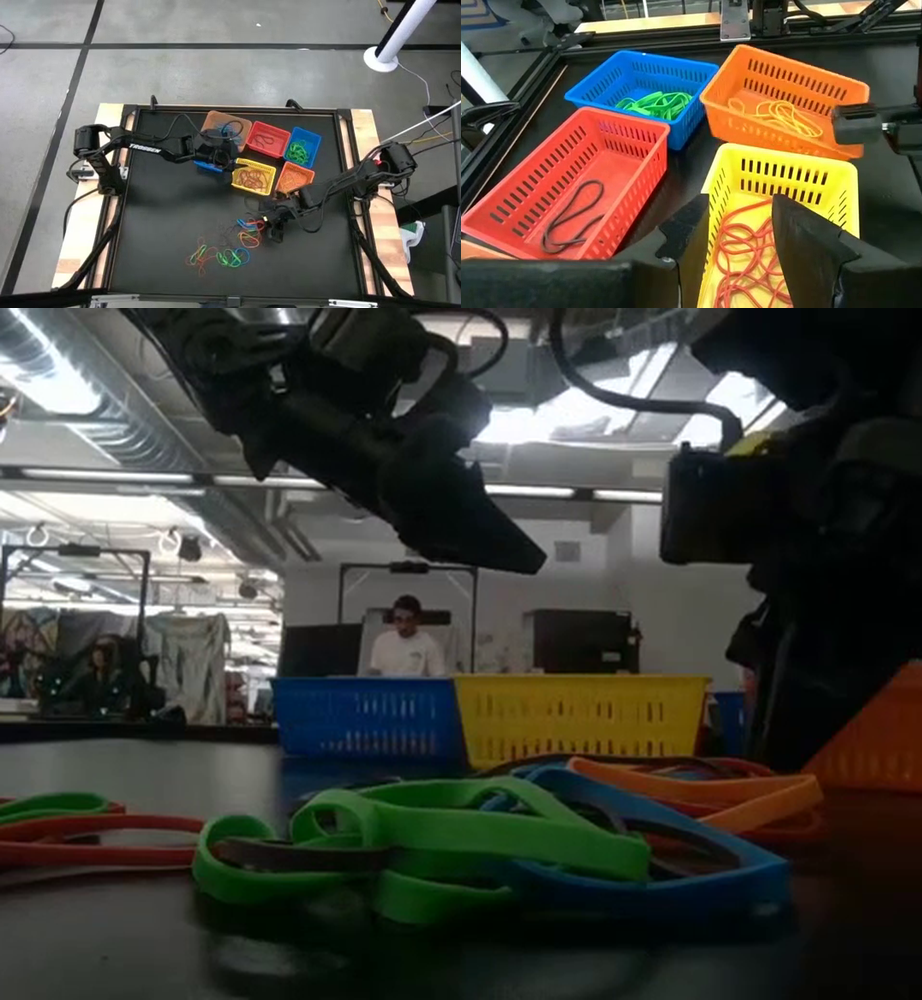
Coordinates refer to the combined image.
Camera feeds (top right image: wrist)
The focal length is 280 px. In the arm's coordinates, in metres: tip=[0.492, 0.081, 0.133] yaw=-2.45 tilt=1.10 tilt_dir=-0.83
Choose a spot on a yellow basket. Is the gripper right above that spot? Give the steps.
Yellow basket: pixel (791, 178)
Spot straight below the gripper: (750, 303)
Error right in the image ≈ 0.044 m
Error up in the image ≈ 0.094 m
Image right, in the arm's axes = (cos(yaw), sin(yaw)) = (cos(-2.45), sin(-2.45)) = (-0.770, -0.638)
Image up, in the arm's axes = (-sin(yaw), cos(yaw)) = (0.638, -0.770)
Move = error right × image right + error up × image up = 0.044 × (-0.770, -0.638) + 0.094 × (0.638, -0.770) = (0.026, -0.100) m
Target = tip + move = (0.492, 0.081) + (0.026, -0.100) = (0.518, -0.019) m
Length of the move = √(0.026² + (-0.100)²) = 0.103 m
Lined up (within 0.02 m)? 0.103 ≥ 0.02, so no
